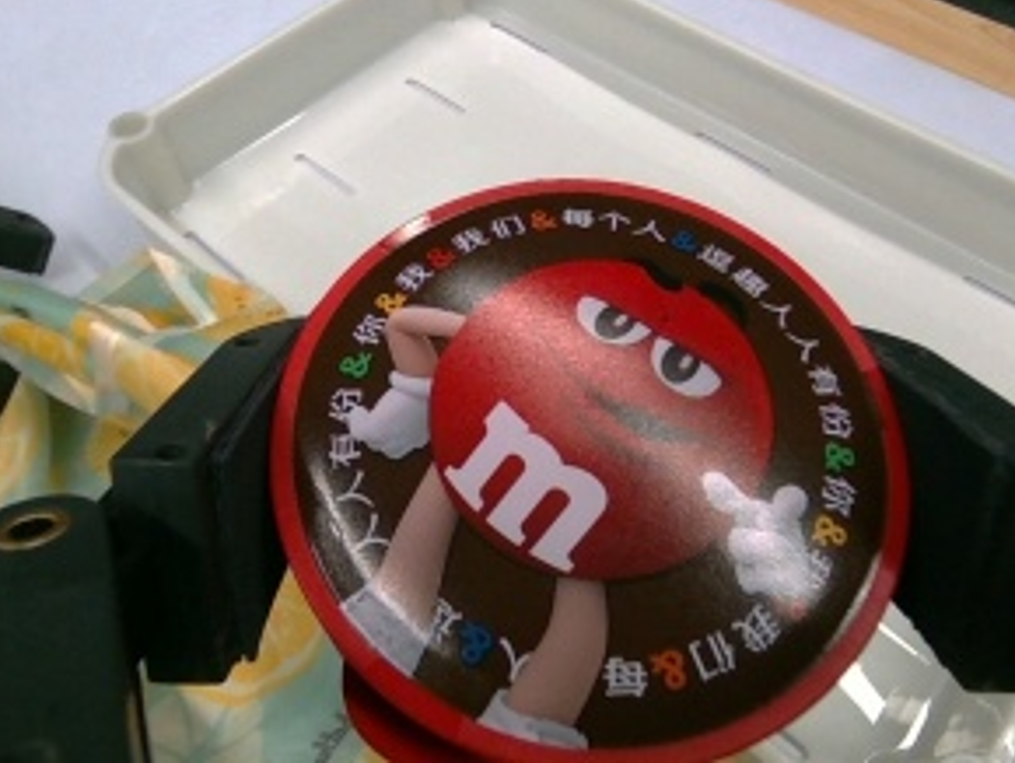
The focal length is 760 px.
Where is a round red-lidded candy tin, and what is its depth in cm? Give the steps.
Location: (589, 474)
Endpoints: (274, 469), (904, 469)
Size in pixels = 904 - 274 = 630 px
Actual size ≈ 6.6 cm
Distance from the camera = focal length · actual size / size in pixels = 760 · 6.6 / 630 = 8.0 cm
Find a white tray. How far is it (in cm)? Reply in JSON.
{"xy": [488, 71], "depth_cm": 33.8}
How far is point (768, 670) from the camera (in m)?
0.071
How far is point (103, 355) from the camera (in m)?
0.163
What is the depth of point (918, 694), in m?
0.198
